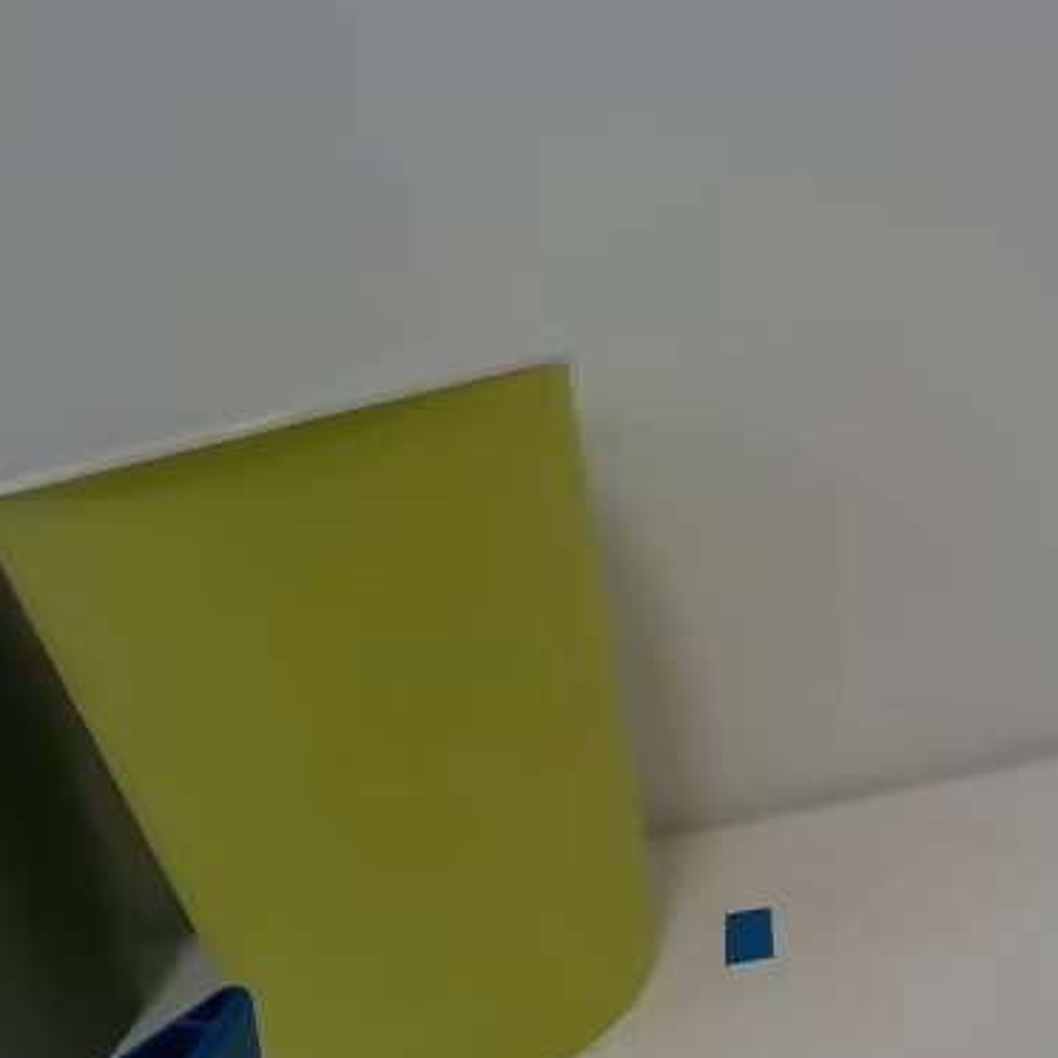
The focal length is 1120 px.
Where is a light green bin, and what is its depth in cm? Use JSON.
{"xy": [365, 755], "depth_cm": 32.7}
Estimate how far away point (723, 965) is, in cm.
42.2
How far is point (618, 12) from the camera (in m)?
0.420
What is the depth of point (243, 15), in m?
0.419
